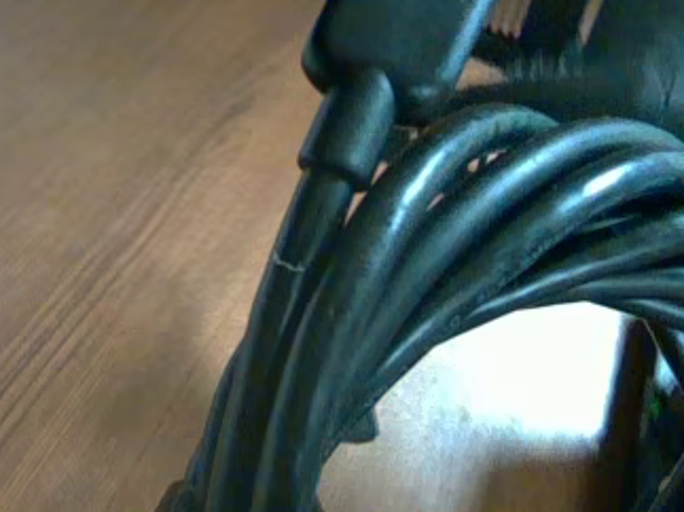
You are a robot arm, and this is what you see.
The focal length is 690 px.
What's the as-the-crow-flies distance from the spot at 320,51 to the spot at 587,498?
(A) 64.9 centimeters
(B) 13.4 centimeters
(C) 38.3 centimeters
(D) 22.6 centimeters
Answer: (C) 38.3 centimeters
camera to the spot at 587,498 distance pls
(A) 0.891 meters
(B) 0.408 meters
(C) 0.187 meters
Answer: (B) 0.408 meters
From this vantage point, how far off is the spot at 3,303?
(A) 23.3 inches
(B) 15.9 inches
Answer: (B) 15.9 inches
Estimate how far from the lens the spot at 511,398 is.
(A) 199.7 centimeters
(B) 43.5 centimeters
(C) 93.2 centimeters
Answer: (B) 43.5 centimeters
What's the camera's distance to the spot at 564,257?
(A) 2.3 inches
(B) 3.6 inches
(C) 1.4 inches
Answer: (B) 3.6 inches
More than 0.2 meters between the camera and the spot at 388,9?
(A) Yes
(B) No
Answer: (B) No
